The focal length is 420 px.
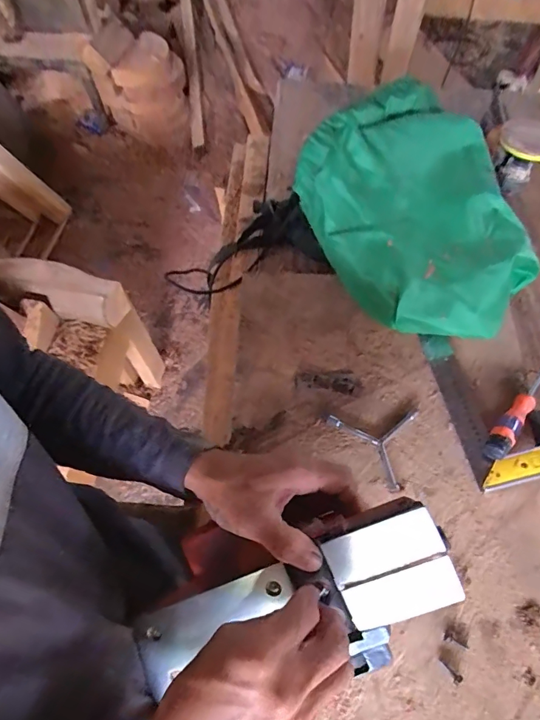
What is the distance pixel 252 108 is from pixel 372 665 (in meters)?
2.71

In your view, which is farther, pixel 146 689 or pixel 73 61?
pixel 73 61

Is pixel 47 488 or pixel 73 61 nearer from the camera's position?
pixel 47 488

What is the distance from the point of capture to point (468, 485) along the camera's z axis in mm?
489

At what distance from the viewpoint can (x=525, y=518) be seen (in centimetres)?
46.4

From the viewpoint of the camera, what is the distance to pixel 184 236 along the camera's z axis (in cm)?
212.8

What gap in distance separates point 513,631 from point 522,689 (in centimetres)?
5.5

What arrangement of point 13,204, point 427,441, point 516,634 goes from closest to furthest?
point 516,634 → point 427,441 → point 13,204

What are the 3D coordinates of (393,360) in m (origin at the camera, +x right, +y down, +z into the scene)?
(0.181, 0.006, 0.600)

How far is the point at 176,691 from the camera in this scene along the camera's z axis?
0.22 m

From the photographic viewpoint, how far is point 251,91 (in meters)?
2.54

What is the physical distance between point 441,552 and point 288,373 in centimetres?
36.2

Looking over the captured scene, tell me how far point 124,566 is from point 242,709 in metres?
0.20

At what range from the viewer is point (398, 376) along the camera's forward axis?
58.5 cm

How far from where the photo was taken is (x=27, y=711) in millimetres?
232

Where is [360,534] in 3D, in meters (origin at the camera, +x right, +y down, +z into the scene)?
(0.069, 0.133, 0.294)

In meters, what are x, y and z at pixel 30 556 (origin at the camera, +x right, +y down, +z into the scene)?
(-0.147, 0.124, 0.258)

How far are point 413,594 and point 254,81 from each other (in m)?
2.77

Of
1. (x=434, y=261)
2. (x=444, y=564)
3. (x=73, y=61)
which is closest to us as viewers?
(x=444, y=564)

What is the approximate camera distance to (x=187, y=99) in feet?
7.86

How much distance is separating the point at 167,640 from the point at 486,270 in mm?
578

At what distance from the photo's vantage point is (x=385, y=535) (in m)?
0.29

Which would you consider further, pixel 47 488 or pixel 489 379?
pixel 489 379
